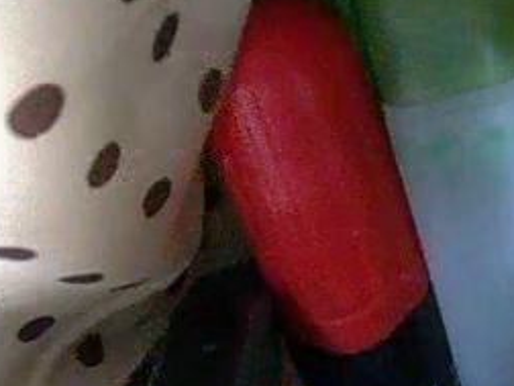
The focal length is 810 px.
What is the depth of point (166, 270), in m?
0.085
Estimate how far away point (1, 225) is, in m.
0.064
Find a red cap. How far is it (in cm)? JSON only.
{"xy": [296, 143], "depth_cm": 7.9}
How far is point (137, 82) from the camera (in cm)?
6.3
